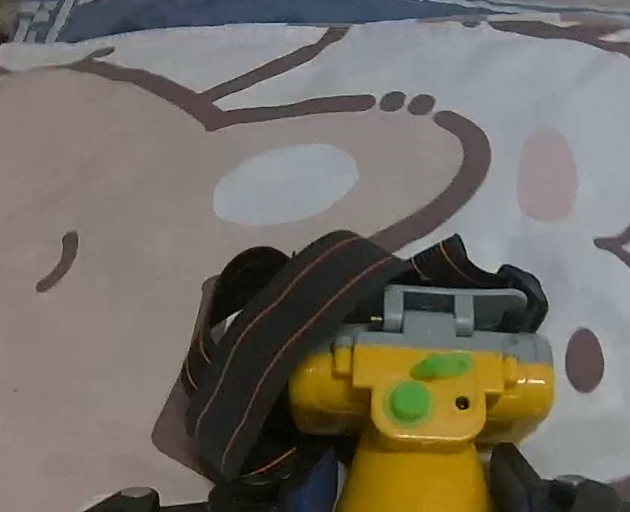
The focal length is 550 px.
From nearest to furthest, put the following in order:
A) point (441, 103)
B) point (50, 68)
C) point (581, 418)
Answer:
point (581, 418) → point (441, 103) → point (50, 68)

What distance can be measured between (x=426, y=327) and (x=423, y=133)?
135 millimetres

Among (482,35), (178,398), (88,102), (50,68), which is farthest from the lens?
(50,68)

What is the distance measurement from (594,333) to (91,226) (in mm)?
218

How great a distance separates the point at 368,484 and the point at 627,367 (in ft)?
0.346

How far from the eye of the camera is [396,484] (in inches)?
4.34

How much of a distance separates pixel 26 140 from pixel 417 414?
0.278 meters

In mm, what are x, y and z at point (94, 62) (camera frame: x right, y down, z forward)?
(-145, -127, 322)

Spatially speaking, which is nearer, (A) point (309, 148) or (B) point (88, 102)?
(A) point (309, 148)

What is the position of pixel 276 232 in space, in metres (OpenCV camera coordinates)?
(-0.016, -0.010, 0.225)

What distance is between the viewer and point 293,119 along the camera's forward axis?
264 millimetres

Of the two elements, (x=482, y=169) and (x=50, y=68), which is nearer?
(x=482, y=169)

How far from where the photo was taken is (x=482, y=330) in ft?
0.449

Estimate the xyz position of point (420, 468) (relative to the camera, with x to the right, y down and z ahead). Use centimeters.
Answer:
(2.2, 4.6, 11.1)

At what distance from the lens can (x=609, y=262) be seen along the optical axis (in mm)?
187

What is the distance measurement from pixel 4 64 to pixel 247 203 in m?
0.261

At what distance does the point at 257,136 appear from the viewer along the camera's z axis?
0.860 feet

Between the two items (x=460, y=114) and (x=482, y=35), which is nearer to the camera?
(x=460, y=114)

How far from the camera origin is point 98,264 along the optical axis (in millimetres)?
227

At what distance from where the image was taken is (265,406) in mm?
129

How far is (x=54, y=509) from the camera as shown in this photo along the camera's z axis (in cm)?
15.7

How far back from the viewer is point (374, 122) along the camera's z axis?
25.2 cm

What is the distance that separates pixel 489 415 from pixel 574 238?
0.348 ft
